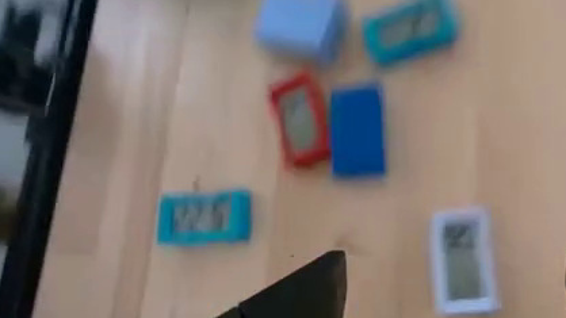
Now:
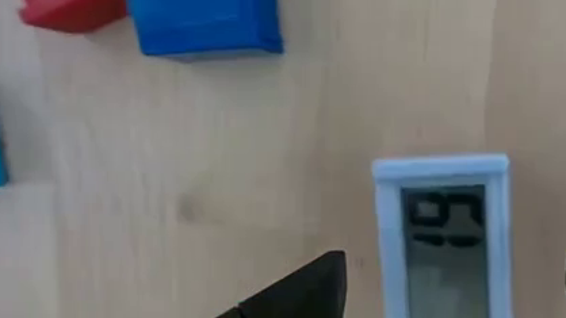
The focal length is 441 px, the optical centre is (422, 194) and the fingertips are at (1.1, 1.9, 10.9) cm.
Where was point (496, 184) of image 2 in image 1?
[482, 220]
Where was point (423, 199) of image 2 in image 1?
[452, 226]
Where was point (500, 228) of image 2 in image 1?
[484, 239]
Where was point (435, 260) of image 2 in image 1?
[457, 255]
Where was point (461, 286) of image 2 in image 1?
[467, 267]
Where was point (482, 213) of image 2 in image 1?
[475, 233]
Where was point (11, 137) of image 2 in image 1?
[254, 216]
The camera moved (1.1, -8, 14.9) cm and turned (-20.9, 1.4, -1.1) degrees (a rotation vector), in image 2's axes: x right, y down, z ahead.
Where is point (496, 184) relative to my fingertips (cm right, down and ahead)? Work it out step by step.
Match in image 1: (482, 220)
Lens distortion: small
Without the rotation = (482, 220) rotated by (20.9, -1.4, 1.1) degrees = (475, 56)
Shift in y = 56 − 184 = -128 px
Pixels from centre = 56 − 194 = -138 px
Depth = (focal length × move down − pixels from centre × move ahead) ÷ shift = (441 × (-8) − (-138) × 14.9) ÷ (-128) = (-3528 − (-2056.2)) ÷ (-128) = -1471.8 ÷ (-128) = 11.5 cm
Right of the camera = (x − centre x) × depth ÷ focal length = (496 − 422) × 11.5 ÷ 441 = 1.9 cm
Down from the camera = (y − centre y) × depth ÷ focal length = (184 − 194) × 11.5 ÷ 441 = -0.3 cm
Offset = (right, down, depth) − fingertips = (1.9, -0.3, 11.5) − (1.1, 1.9, 10.9) = (0.8, -2.2, 0.6) cm
Is that point where the fingertips would close? maybe
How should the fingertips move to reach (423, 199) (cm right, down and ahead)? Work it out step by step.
Match in image 1: (452, 226)
Lens distortion: small
Without the rotation = (452, 226) rotated by (20.9, -1.4, 1.1) degrees = (443, 62)
Shift in y = 62 − 199 = -137 px
Pixels from centre = 62 − 194 = -132 px
Depth = (focal length × move down − pixels from centre × move ahead) ÷ shift = (441 × (-8) − (-132) × 14.9) ÷ (-137) = (-3528 − (-1966.8)) ÷ (-137) = -1561.2 ÷ (-137) = 11.4 cm
Right of the camera = (x − centre x) × depth ÷ focal length = (423 − 422) × 11.4 ÷ 441 = 0.0 cm
Down from the camera = (y − centre y) × depth ÷ focal length = (199 − 194) × 11.4 ÷ 441 = 0.1 cm
Offset = (right, down, depth) − fingertips = (0.0, 0.1, 11.4) − (1.1, 1.9, 10.9) = (-1.1, -1.8, 0.5) cm
Is that point where the fingertips would close? maybe
